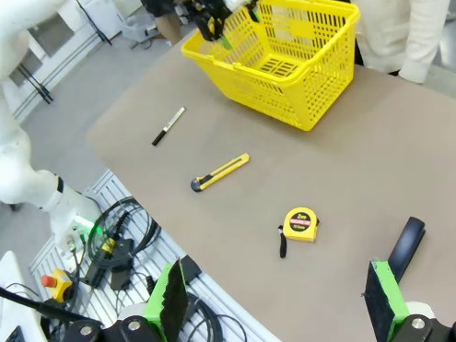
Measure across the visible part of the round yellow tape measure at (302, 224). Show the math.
Physical span ~ 7.4 cm
Endpoints: (281, 237), (316, 217)
Span in the image = sqrt((316 - 281)**2 + (237 - 217)**2) = 40 px
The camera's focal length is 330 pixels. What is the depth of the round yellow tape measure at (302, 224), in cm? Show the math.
Distance from the camera = focal length * physical span / span in the image = 330 * 7.4 / 40 = 61.0 cm
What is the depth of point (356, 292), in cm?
50.5
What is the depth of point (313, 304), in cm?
51.6
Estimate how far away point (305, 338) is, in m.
0.488
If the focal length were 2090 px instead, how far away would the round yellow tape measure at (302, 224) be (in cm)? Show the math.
Distance from the camera = focal length * physical span / span in the image = 2090 * 7.4 / 40 = 386.6 cm
